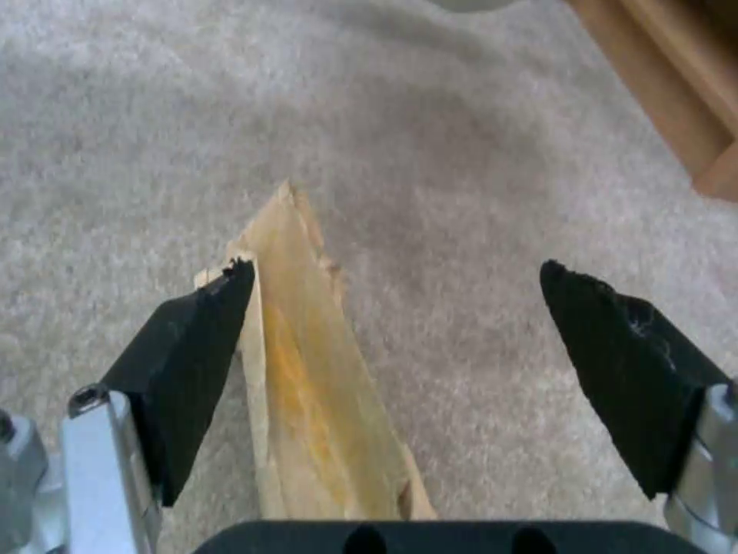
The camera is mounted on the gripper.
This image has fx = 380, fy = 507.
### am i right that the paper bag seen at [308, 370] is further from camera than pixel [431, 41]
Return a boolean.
false

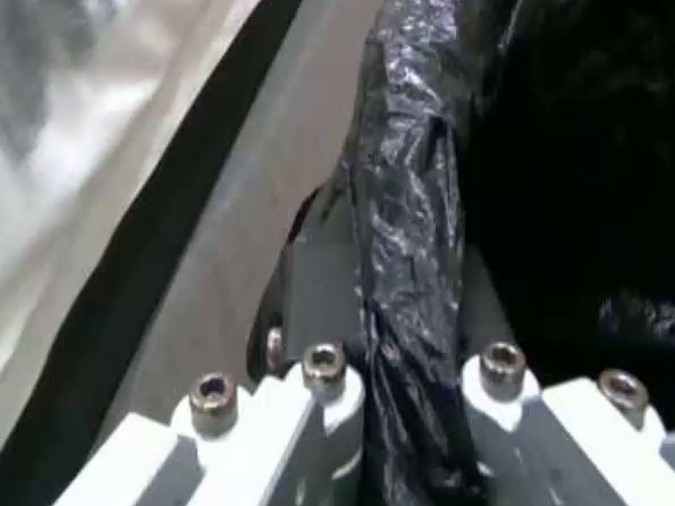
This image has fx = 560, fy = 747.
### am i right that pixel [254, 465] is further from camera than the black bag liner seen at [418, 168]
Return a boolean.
false

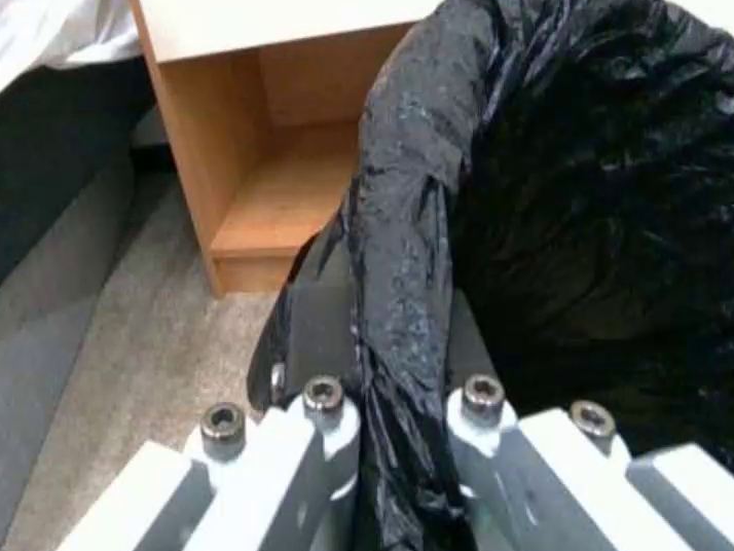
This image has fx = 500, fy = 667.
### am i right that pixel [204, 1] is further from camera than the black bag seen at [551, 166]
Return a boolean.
true

